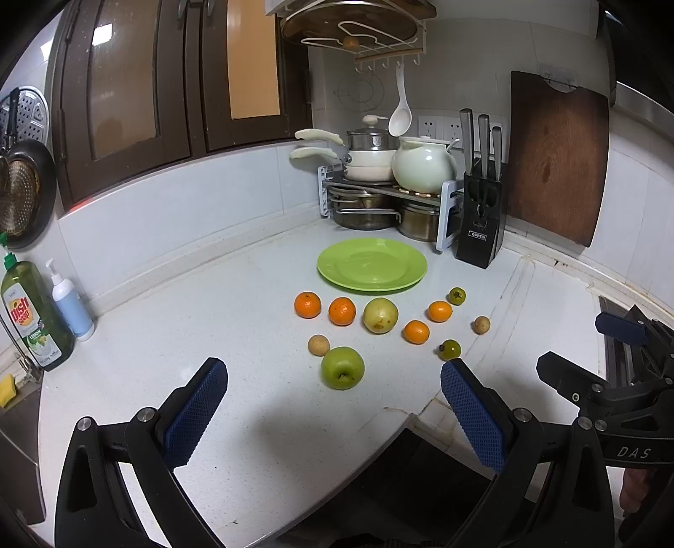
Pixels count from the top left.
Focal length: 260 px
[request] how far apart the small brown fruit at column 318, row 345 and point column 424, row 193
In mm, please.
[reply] 425 millimetres
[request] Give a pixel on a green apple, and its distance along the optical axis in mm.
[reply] column 341, row 368, 272 millimetres
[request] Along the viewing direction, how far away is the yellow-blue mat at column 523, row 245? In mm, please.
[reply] no yellow-blue mat in view
